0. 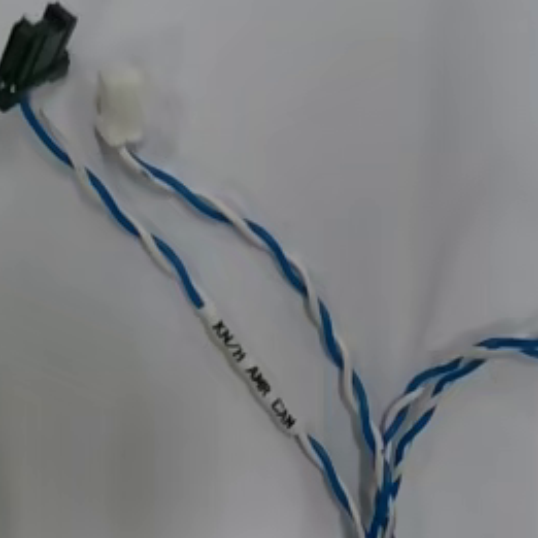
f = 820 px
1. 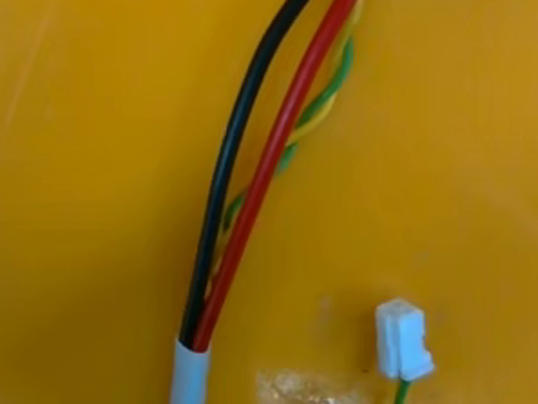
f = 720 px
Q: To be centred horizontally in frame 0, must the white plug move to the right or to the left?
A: Right
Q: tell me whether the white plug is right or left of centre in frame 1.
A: Right
